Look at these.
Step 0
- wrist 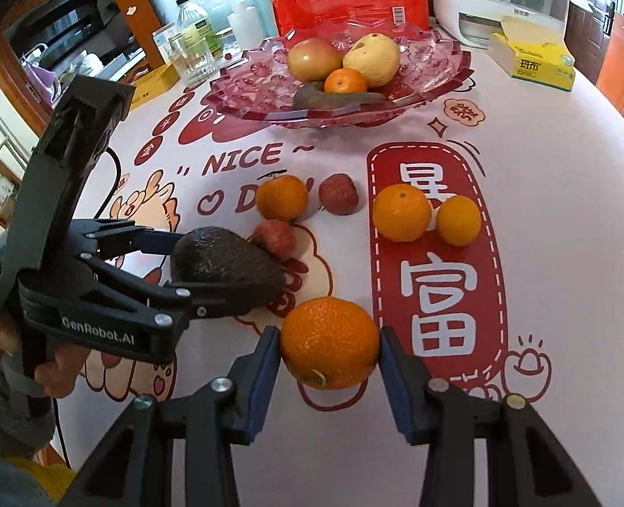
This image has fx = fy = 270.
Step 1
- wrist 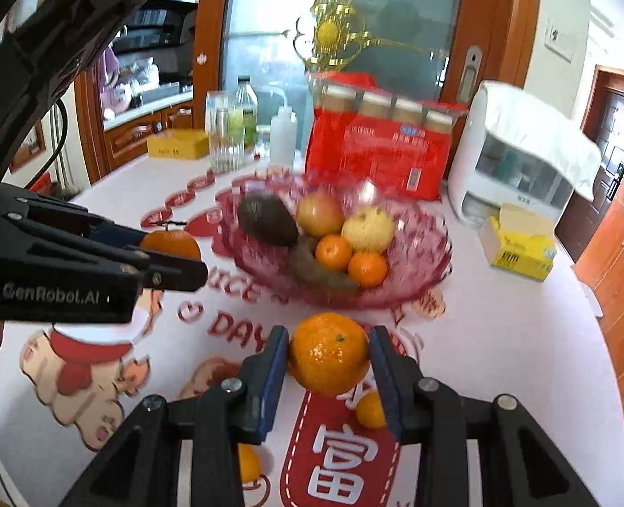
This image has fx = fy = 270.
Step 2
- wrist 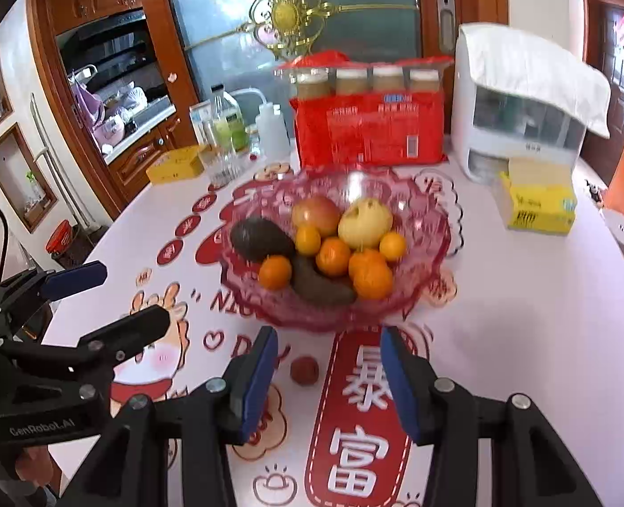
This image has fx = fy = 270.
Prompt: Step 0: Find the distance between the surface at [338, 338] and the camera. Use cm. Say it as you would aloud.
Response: Ten centimetres.

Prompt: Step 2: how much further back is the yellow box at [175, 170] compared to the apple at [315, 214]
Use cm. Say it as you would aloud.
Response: Twenty-seven centimetres.

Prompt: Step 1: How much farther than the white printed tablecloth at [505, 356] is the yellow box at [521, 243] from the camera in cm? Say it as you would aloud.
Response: Eleven centimetres.

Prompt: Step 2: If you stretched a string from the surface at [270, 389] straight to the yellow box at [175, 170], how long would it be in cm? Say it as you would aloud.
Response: Fifty-nine centimetres.

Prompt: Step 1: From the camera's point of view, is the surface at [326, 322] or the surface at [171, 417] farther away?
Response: The surface at [326, 322].

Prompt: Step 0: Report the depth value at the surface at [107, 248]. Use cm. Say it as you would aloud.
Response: Fifteen centimetres.

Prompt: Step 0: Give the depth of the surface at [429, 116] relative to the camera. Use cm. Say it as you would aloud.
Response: Twenty-four centimetres.

